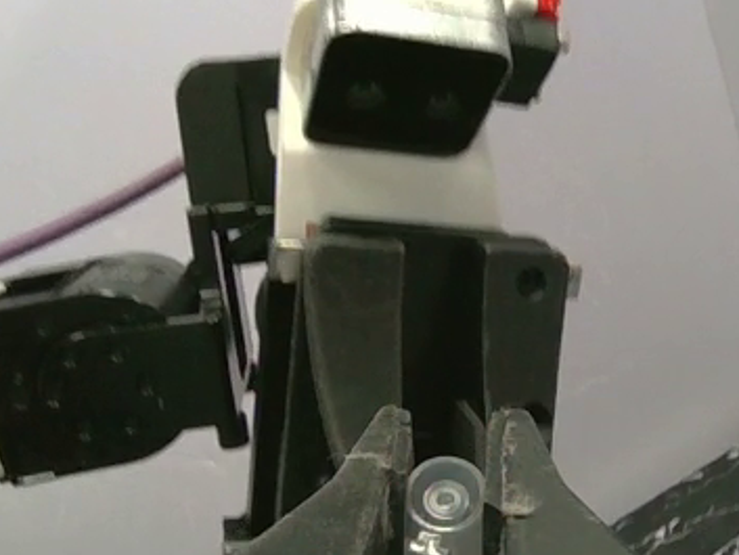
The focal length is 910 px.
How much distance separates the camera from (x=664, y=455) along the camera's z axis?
0.823 meters

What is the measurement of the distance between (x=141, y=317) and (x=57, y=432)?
0.142 feet

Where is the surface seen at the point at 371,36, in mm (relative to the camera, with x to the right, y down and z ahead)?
(1, -50, 195)

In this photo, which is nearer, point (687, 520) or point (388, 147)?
point (388, 147)

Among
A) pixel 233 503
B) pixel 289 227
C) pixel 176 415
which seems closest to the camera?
pixel 289 227

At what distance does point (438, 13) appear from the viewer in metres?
0.199

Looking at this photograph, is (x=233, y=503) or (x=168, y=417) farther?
(x=233, y=503)

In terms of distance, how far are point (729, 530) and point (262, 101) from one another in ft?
1.816

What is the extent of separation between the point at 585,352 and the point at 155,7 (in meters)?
0.454

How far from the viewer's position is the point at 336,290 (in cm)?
20.2

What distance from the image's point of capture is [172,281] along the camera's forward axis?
0.287m

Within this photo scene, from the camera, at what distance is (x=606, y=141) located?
0.800 m

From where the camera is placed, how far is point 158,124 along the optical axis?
0.675 m

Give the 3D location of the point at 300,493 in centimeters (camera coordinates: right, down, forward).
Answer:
(-1.5, 4.9, 21.0)

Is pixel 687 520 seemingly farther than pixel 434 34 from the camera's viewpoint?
Yes

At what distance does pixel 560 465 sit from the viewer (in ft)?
2.677

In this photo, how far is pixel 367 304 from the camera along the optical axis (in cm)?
20.3

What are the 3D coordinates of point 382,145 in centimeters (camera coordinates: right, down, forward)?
(0.4, -3.1, 21.9)

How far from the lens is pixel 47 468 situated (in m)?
0.281

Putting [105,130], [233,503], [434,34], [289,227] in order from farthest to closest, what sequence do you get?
1. [233,503]
2. [105,130]
3. [289,227]
4. [434,34]

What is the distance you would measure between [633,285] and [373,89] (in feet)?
2.191

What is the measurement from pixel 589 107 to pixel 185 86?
57.8cm
